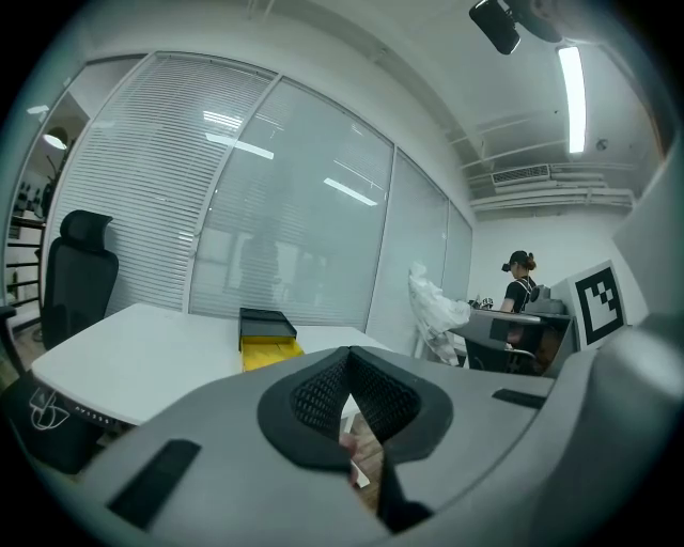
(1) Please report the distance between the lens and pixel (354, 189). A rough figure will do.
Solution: By my estimate, pixel (354, 189) is 1002 mm from the camera.
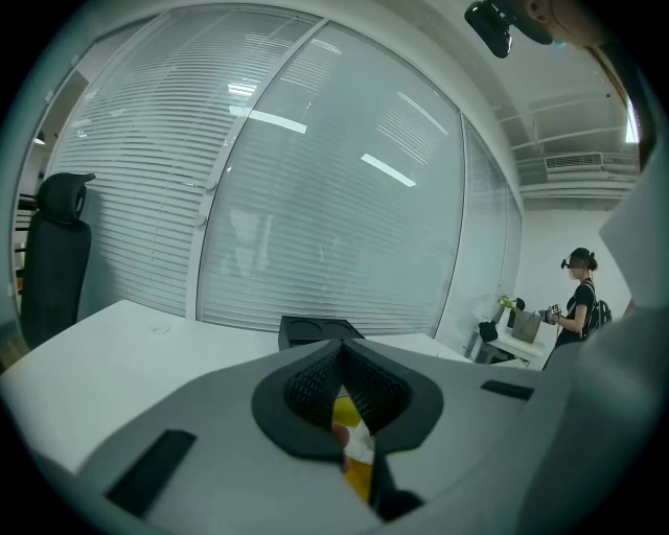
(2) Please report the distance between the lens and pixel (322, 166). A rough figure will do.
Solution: By my estimate, pixel (322, 166) is 440 mm from the camera.
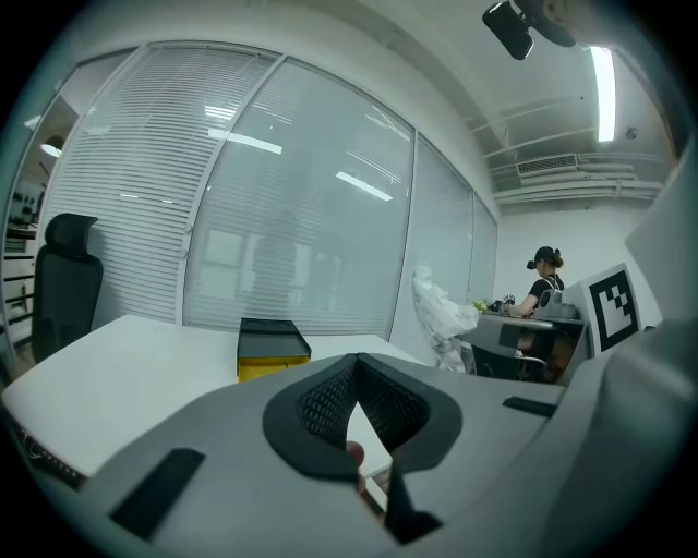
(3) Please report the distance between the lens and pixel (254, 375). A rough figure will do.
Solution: By my estimate, pixel (254, 375) is 362 mm from the camera.
